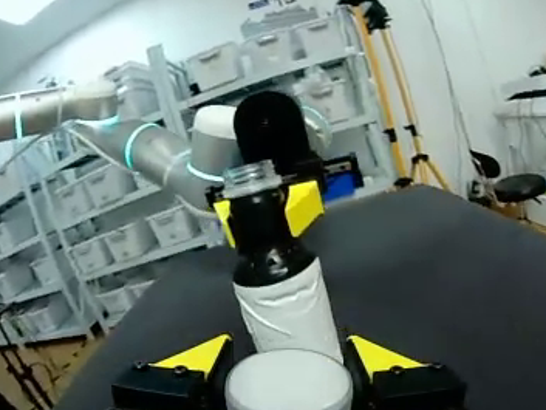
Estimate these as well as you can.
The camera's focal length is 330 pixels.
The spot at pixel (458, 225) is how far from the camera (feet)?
1.5ft

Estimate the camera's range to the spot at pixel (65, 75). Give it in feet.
7.5ft

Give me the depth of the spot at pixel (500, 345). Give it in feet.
0.7ft

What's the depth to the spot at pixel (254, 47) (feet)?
5.8ft

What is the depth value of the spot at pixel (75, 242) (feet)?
7.2ft

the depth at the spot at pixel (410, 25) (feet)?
6.8ft

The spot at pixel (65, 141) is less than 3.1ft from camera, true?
no

